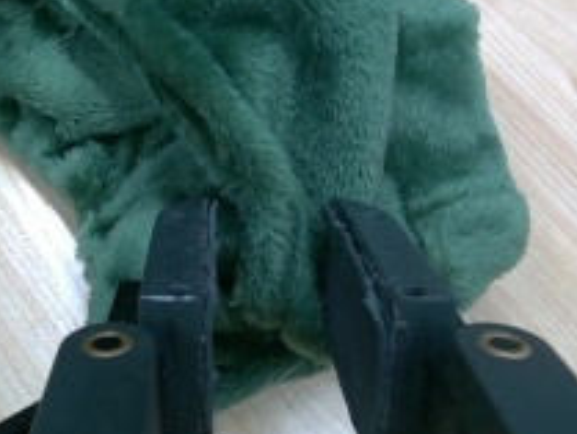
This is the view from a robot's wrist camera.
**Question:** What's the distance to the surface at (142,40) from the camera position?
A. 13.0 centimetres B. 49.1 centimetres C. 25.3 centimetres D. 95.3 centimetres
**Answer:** A

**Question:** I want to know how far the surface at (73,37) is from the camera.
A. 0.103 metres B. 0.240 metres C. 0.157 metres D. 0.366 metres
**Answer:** C

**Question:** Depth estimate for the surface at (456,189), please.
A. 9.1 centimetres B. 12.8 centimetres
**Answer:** B

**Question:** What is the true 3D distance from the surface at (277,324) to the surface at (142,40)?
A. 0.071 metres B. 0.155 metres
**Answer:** A

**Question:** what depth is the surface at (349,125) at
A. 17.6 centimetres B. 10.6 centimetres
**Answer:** B

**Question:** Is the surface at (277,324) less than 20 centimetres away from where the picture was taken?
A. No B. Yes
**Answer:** B

